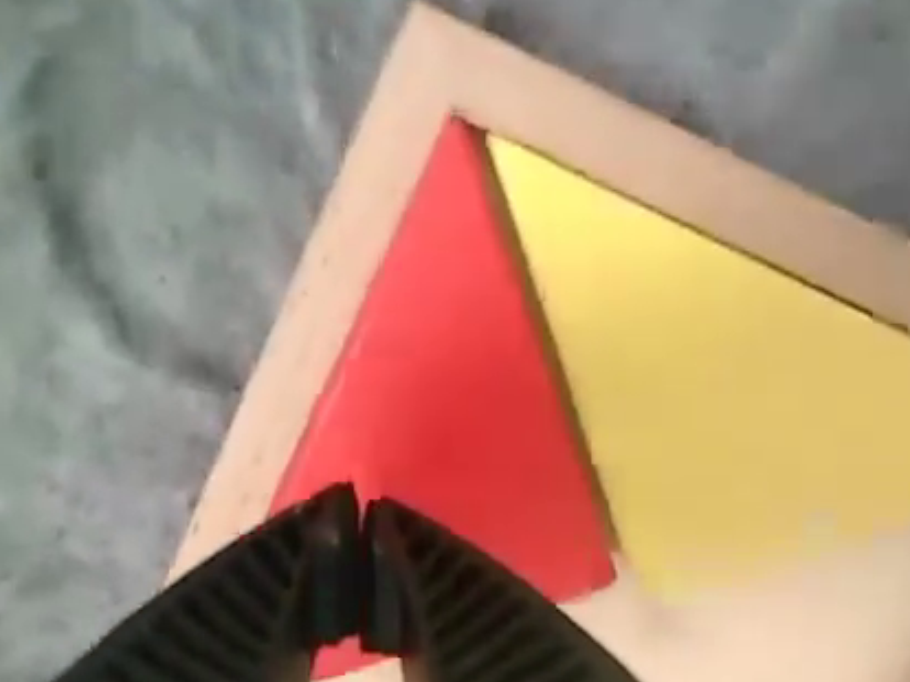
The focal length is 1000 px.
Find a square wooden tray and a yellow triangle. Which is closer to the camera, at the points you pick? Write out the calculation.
Square wooden tray: at (838, 678), depth ≈ 15.7 cm
Yellow triangle: at (763, 425), depth ≈ 13.4 cm
Compare the depths: 13.4 < 15.7
Closer to the camera: yellow triangle
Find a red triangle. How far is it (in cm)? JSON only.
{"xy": [442, 414], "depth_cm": 13.4}
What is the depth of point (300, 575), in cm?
10.7
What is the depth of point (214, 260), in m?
0.139
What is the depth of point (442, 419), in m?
0.134
